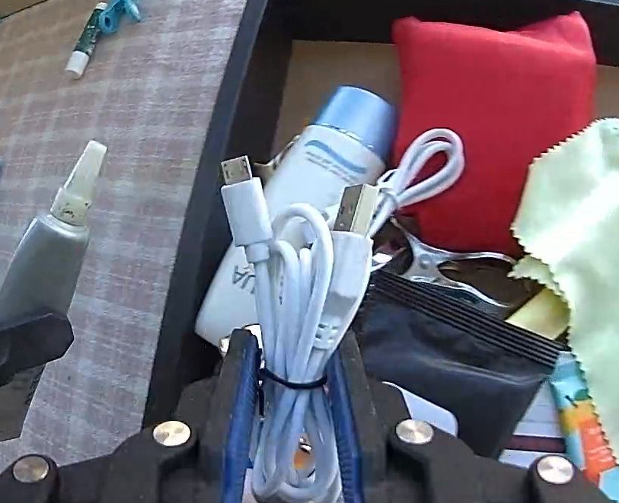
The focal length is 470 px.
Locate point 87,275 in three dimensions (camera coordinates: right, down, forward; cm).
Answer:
(-14.1, 1.7, 27.6)

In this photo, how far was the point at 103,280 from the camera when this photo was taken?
10.70 inches

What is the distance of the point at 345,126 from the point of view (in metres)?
0.214

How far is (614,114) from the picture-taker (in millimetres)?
209

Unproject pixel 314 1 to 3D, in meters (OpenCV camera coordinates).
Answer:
(0.004, -0.138, 0.234)

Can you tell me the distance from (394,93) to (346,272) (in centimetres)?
17.9

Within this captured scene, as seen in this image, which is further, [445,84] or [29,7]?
[29,7]

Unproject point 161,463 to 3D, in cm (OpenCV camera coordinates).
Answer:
(-2.3, 3.4, 6.6)

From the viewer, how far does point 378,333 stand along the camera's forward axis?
0.177 meters

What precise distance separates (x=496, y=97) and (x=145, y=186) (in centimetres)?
20.9

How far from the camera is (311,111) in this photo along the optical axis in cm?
25.6

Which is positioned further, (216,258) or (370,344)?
(216,258)

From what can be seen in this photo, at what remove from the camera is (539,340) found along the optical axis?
0.154 metres

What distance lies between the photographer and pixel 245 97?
0.737 ft

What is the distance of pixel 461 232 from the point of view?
19.4cm

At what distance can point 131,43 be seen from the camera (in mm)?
314

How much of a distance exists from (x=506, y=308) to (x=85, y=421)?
245 mm

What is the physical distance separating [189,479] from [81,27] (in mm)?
401

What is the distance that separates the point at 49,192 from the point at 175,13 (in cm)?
16.4

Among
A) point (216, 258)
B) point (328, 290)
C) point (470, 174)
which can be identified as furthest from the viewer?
point (216, 258)

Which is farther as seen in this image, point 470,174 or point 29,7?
point 29,7

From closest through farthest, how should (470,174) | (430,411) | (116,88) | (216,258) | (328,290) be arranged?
(328,290) < (430,411) < (470,174) < (216,258) < (116,88)

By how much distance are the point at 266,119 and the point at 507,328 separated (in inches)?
6.45
